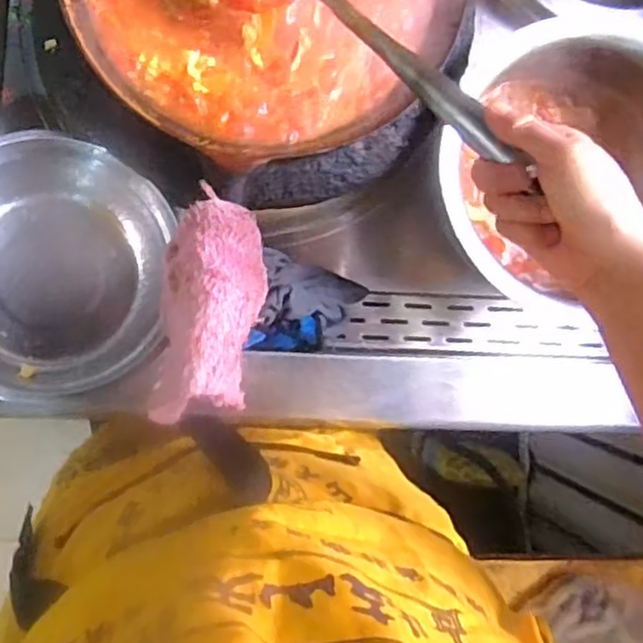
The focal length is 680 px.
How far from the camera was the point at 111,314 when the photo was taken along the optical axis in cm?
62.1

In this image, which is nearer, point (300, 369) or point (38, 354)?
point (38, 354)

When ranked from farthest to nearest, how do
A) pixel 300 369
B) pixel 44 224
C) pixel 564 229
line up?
pixel 300 369, pixel 44 224, pixel 564 229

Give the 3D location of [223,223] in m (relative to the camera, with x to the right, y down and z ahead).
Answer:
(-0.073, -0.073, 0.485)

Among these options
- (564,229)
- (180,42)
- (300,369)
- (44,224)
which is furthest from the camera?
(300,369)

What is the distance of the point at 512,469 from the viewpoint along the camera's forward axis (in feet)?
4.626

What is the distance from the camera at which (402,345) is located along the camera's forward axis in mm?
739

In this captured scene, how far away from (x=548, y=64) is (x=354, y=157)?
9.66 inches

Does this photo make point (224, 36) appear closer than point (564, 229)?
No

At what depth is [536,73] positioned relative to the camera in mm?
687

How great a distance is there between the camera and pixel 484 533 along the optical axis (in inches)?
40.17

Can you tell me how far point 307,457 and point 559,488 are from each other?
36.94 inches

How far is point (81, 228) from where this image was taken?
2.020 feet

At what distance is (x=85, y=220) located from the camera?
0.616 metres

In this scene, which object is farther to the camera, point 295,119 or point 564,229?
point 295,119

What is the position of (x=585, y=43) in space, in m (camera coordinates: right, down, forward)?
(0.248, -0.268, 0.655)

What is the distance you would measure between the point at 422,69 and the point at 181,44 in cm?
22.3

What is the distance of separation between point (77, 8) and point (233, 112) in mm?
156

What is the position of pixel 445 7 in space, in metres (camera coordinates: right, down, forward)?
(0.106, -0.273, 0.573)

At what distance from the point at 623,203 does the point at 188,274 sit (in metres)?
0.276

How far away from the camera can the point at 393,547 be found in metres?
0.403

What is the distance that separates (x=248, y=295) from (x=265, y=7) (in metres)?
0.234

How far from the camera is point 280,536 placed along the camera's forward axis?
354 mm
